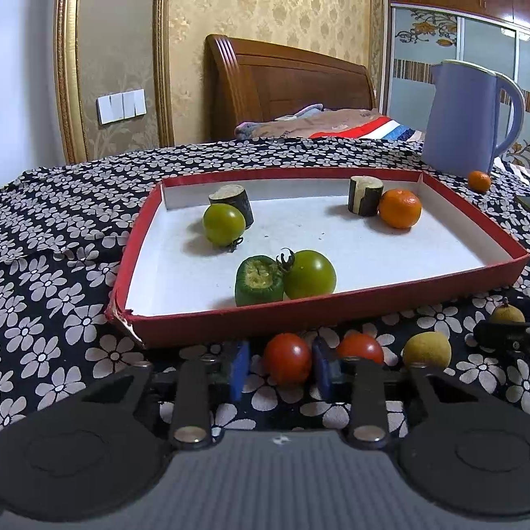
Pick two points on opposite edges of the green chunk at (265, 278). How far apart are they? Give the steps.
Actual span: about 2.8 cm
Edges: (235, 282), (282, 277)
Apparent span = sqrt((282 - 235)^2 + (282 - 277)^2) = 47 px
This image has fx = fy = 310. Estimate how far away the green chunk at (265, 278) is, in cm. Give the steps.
Depth = focal length * actual span / apparent span = 310 * 2.8 / 47 = 18.5 cm
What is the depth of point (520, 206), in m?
0.385
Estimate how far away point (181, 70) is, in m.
0.931
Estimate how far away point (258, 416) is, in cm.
13.6
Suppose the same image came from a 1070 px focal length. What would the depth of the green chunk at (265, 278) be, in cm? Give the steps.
Depth = focal length * actual span / apparent span = 1070 * 2.8 / 47 = 63.7 cm
